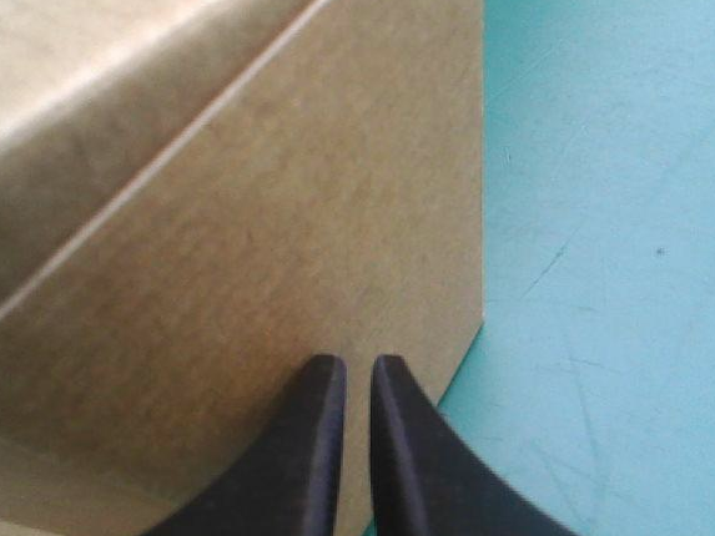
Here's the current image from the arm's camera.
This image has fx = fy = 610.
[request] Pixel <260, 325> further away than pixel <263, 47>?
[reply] Yes.
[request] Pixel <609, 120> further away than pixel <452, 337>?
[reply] Yes.
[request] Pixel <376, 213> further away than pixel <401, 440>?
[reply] Yes.
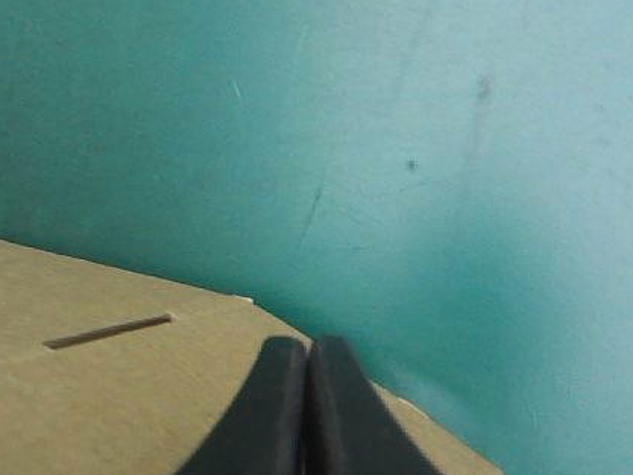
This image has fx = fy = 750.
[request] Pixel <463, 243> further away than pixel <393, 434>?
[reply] Yes.
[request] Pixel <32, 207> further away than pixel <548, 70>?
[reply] Yes.
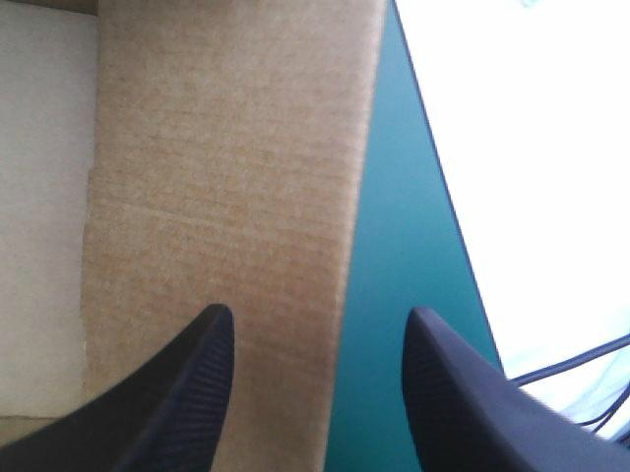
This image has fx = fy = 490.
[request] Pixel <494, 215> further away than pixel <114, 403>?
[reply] Yes.
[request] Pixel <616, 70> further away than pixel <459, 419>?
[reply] Yes.
